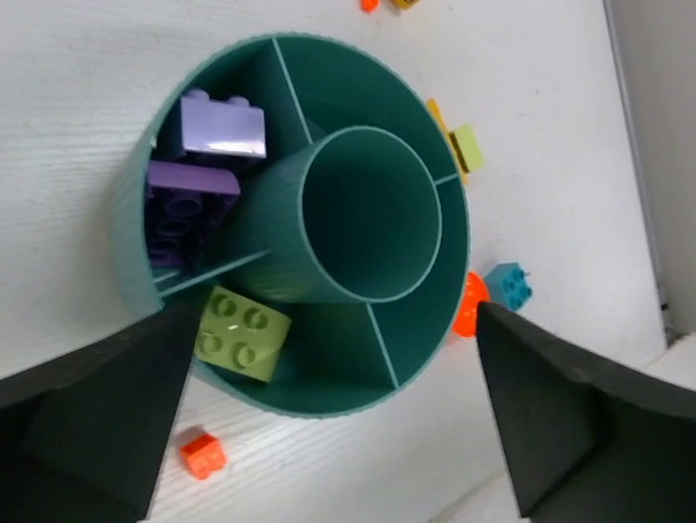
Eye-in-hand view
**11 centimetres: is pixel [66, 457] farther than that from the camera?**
No.

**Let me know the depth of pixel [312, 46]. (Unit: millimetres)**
Around 193 millimetres.

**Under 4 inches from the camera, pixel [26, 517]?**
Yes.

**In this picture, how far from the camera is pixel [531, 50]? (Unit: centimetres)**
Around 45.7 centimetres.

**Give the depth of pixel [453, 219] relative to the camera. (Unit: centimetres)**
Around 23.6 centimetres.

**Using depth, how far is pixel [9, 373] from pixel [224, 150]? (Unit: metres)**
Around 0.132 metres.

